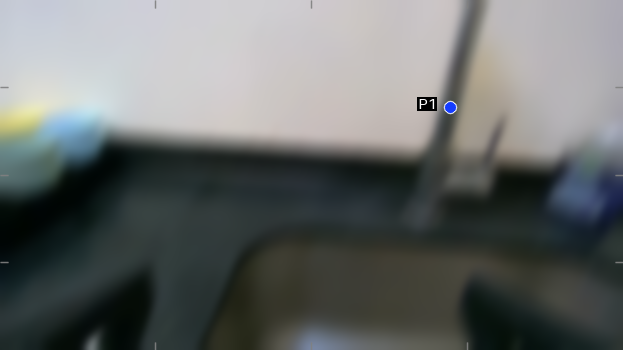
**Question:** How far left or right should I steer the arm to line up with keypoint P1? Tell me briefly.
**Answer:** Roughly 15.1 cm to the right for keypoint P1.

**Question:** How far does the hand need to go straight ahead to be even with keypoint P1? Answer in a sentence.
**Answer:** That'd be 28.0 cm.

